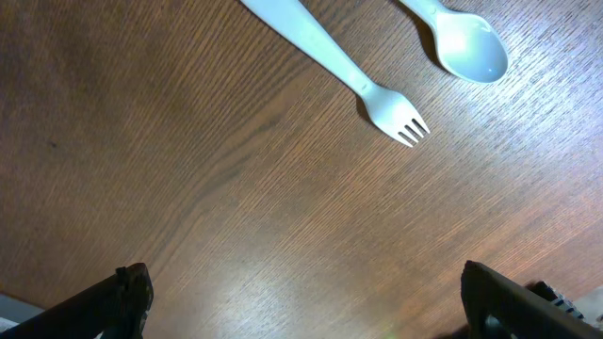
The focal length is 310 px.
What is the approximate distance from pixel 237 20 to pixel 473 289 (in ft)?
0.580

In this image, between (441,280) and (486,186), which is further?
(441,280)

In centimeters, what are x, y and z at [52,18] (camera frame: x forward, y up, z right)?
(17.5, 8.7, -14.2)

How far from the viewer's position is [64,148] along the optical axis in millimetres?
213

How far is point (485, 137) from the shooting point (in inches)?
8.98

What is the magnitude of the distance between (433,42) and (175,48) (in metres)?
0.162

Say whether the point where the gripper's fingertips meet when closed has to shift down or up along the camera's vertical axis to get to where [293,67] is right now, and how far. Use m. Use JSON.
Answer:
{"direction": "up", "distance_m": 0.100}

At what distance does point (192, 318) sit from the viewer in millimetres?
309

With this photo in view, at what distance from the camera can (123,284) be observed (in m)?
0.083

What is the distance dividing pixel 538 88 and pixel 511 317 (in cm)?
20.9

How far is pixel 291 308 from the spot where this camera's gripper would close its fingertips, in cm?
24.0

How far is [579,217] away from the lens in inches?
10.74

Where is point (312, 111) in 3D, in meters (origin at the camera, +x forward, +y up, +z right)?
(0.210, 0.039, 0.009)

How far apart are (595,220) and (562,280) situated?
3.06 inches

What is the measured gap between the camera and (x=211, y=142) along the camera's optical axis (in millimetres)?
217

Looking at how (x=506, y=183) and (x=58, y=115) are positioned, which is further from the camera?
(x=506, y=183)

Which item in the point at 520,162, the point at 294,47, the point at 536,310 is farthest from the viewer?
the point at 520,162

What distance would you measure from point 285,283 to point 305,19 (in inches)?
8.99

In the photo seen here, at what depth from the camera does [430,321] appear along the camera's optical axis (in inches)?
13.16

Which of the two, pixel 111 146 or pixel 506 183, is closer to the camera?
pixel 111 146

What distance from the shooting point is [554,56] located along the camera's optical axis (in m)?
0.202

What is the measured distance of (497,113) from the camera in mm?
219

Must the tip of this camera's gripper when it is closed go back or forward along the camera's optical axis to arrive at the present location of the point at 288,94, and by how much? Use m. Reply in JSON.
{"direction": "forward", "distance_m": 0.109}

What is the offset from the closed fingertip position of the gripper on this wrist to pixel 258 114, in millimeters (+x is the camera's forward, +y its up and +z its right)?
(114, 72, -27)

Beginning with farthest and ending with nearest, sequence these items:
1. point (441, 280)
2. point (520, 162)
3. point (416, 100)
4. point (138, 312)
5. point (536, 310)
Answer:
1. point (441, 280)
2. point (520, 162)
3. point (416, 100)
4. point (138, 312)
5. point (536, 310)

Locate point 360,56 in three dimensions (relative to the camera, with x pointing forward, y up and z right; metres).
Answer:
(0.195, 0.071, 0.039)

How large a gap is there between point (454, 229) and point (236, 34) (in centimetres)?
23.8
